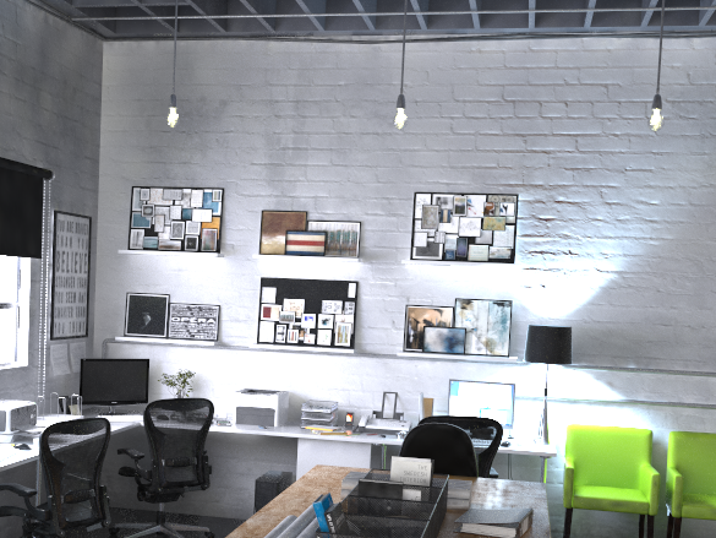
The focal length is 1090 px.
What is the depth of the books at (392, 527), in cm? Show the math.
Edge pixels: (348, 522), (424, 530)
Real size ≈ 25.8 cm
Size in the image = √((424 − 348)² + (530 − 522)²) = 76 px
Distance = focal length × real size ÷ size in the image = 1090 × 25.8 ÷ 76 = 370.0 cm
